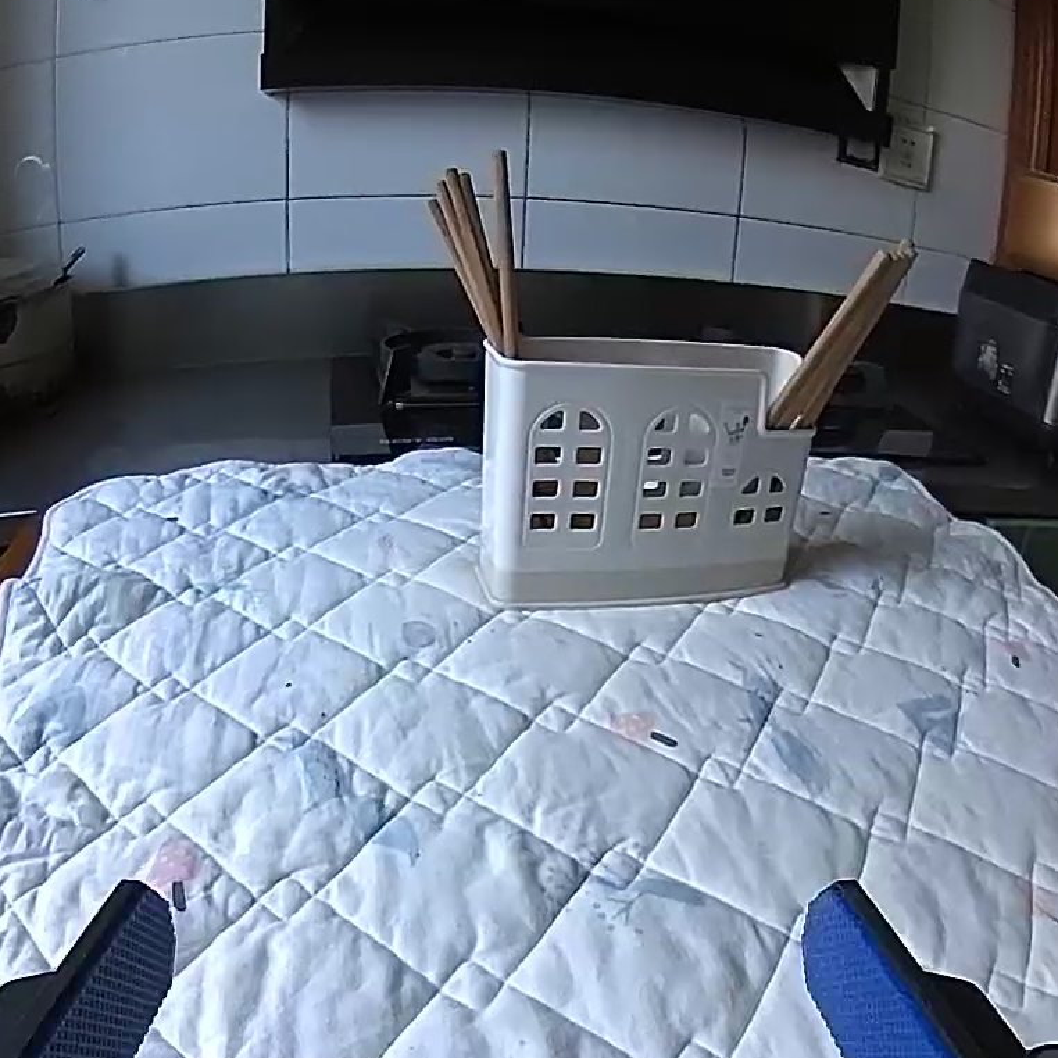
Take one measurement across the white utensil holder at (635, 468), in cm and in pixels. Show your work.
Physical span ~ 15.7 cm
Edges: (643, 603), (649, 341)
Apparent span = sqrt((649 - 643)**2 + (603 - 341)**2) = 262 px
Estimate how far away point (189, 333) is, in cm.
107.3
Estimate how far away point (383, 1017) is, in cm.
25.7
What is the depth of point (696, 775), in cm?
36.7
